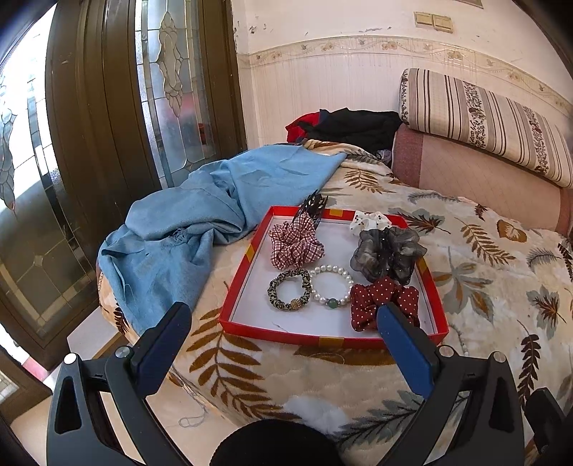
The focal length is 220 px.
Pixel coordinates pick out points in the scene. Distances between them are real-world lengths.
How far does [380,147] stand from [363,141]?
0.07 m

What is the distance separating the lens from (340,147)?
2.367 ft

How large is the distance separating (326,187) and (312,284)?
35.6cm

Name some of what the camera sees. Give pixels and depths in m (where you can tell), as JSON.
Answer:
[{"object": "checked scrunchie", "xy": [295, 244], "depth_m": 0.312}, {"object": "leopard hair tie", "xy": [288, 289]}, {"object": "pearl bracelet", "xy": [331, 285]}, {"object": "pink bolster", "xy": [476, 176]}, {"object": "grey scrunchie", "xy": [389, 253], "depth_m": 0.279}, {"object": "white dotted scrunchie", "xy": [371, 220], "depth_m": 0.336}]

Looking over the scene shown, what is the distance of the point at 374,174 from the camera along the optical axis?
634 mm

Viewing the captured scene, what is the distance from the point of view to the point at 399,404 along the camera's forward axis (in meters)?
0.15

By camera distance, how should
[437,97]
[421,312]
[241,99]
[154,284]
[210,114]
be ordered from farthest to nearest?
[241,99] → [210,114] → [437,97] → [154,284] → [421,312]

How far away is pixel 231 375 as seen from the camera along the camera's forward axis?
21.0 centimetres

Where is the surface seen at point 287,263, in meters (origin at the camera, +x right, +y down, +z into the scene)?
(0.004, 0.033, 0.317)

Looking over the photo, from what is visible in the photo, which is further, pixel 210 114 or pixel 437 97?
pixel 210 114

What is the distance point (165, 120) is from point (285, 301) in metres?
0.97

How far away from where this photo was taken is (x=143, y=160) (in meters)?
0.76

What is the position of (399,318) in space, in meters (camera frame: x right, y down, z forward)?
(0.054, 0.037, 0.089)

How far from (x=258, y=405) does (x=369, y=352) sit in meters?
0.13

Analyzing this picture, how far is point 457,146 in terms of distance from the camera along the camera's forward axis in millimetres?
496

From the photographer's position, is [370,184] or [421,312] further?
[370,184]

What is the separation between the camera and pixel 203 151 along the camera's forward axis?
1.03 m

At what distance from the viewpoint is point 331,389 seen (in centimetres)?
18.2
